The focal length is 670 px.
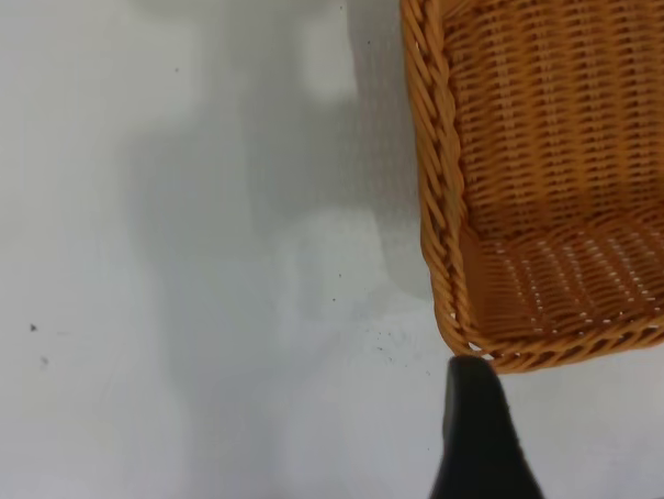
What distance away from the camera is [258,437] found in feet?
1.352

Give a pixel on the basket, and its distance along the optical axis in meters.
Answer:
[559,177], 0.376 meters

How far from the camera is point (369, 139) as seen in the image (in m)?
0.370

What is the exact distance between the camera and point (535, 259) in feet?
1.207

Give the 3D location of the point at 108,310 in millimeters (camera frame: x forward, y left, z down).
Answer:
(381, 125, 34)

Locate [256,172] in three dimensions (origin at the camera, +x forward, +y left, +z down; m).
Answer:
(0.369, 0.041, -0.042)

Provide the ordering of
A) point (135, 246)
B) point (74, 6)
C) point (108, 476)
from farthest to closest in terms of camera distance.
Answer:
point (108, 476), point (135, 246), point (74, 6)

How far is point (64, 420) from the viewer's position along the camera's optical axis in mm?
395

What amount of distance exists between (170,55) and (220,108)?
3.5cm

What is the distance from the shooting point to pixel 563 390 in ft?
1.398

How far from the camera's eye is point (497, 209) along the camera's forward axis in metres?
0.379

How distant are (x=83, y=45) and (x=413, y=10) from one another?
17.3 centimetres

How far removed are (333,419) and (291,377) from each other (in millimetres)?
39

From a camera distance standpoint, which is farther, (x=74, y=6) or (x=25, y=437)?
(x=25, y=437)

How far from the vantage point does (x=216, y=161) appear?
36.5 centimetres

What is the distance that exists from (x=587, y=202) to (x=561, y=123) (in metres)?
0.049

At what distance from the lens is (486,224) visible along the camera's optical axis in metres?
0.380

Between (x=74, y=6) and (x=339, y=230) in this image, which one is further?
(x=339, y=230)
